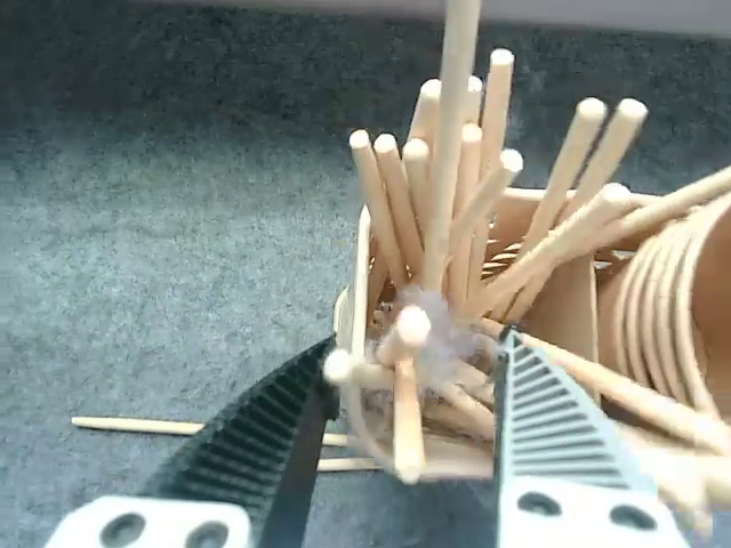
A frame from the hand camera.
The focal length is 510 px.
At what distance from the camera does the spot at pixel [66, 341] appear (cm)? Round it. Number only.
27
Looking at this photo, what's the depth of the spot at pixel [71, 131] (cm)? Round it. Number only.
30
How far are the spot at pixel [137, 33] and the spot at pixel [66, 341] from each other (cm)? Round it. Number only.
19
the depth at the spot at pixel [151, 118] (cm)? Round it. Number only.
30
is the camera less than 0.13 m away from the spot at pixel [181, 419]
Nope.
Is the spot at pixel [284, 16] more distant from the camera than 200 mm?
Yep.
